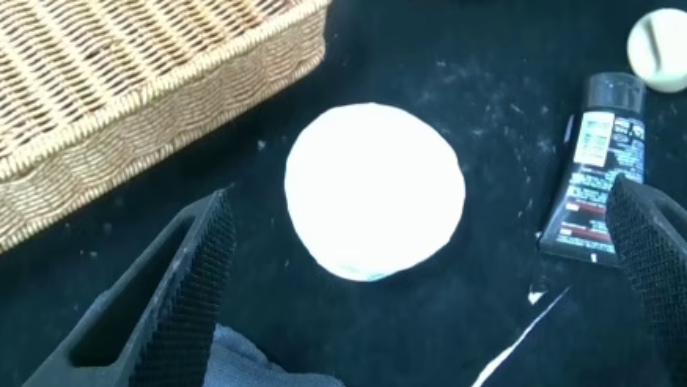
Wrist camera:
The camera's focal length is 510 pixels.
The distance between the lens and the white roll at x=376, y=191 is 29 cm.
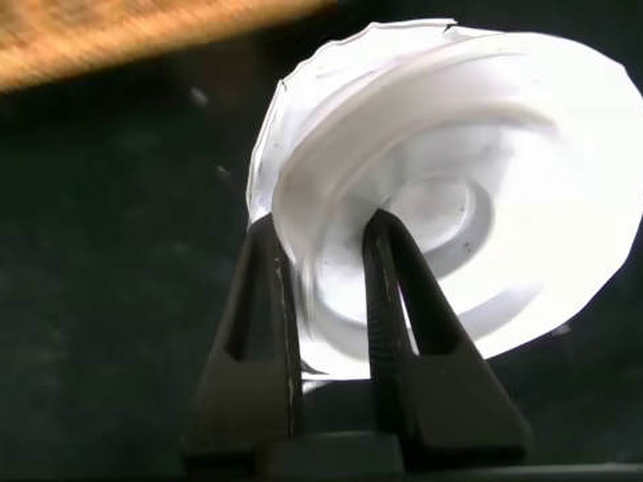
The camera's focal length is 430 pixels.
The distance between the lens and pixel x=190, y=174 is 23 cm.
